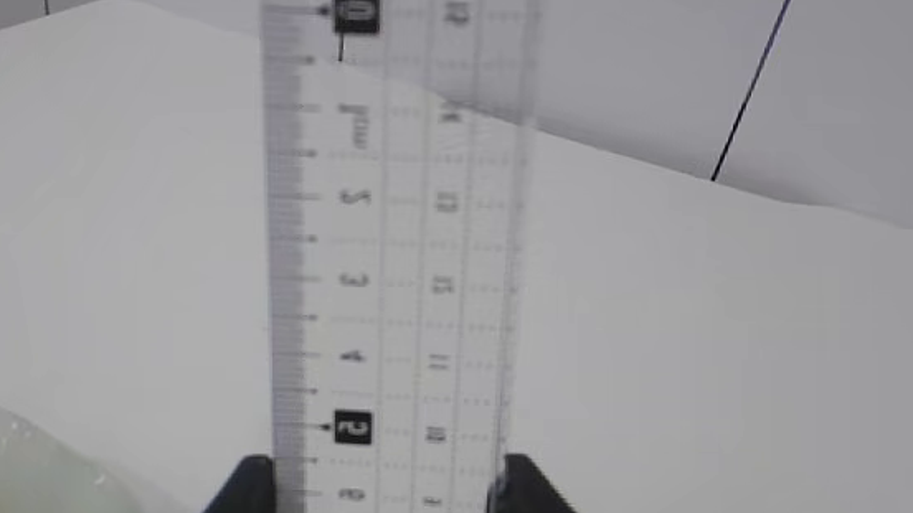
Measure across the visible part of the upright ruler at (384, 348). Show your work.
Actual size ≈ 3.1 cm
Opposite edges: (273, 348), (510, 348)
Apparent size = 510 - 273 = 237 px
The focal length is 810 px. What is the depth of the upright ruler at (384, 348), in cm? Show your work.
Distance = focal length · actual size / apparent size = 810 · 3.1 / 237 = 10.6 cm
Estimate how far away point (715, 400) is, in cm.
48.8
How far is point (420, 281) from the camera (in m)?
0.100
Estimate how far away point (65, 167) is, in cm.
62.4
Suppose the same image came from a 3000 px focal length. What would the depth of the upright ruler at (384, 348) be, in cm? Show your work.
Distance = focal length · actual size / apparent size = 3000 · 3.1 / 237 = 39.2 cm
